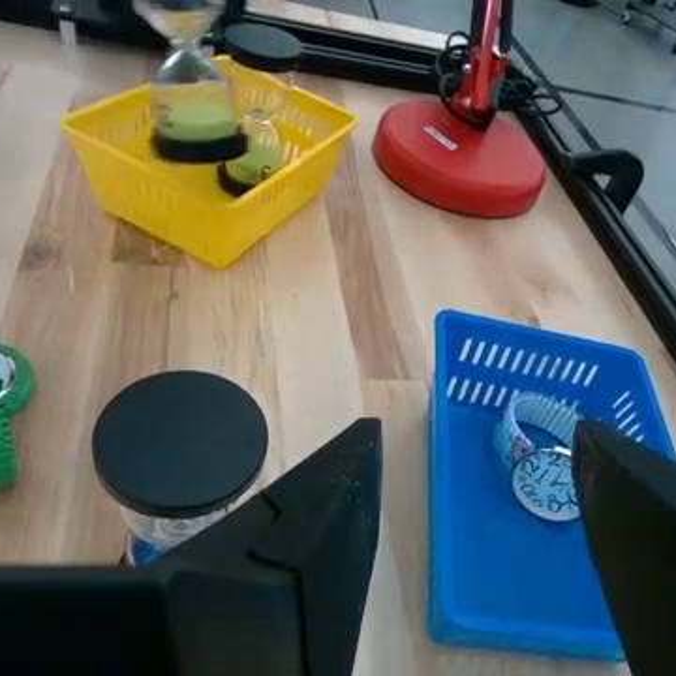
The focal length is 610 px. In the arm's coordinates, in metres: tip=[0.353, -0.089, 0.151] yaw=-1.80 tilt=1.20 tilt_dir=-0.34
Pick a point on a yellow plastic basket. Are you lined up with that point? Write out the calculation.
Yellow plastic basket: at (205, 160)
Going straight down, the gripper lands: below the image
Gap right in the image ≈ -0.096 m
Gap up in the image ≈ 0.195 m
Image right, in the arm's axes = (cos(yaw), sin(yaw)) = (cos(-1.80), sin(-1.80)) = (-0.227, -0.974)
Image up, in the arm's axes = (-sin(yaw), cos(yaw)) = (0.974, -0.227)
Move = gap right × image right + gap up × image up = -0.096 × (-0.227, -0.974) + 0.195 × (0.974, -0.227) = (0.212, 0.049) m
Target = tip + move = (0.353, -0.089) + (0.212, 0.049) = (0.565, -0.040) m
Length of the move = √(0.212² + 0.049²) = 0.218 m
Lined up (within 0.02 m)? 0.218 ≥ 0.02, so no
